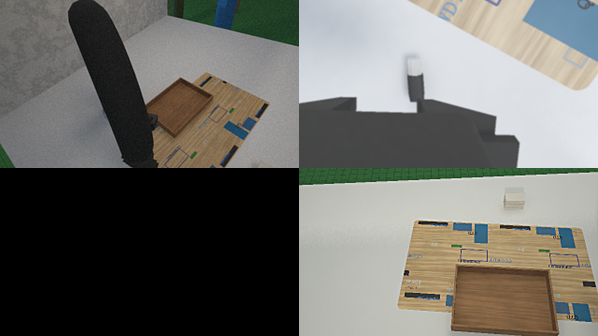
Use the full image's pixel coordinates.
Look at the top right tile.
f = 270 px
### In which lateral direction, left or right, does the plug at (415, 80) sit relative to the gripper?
right

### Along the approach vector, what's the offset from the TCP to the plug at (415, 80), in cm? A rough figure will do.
10 centimetres

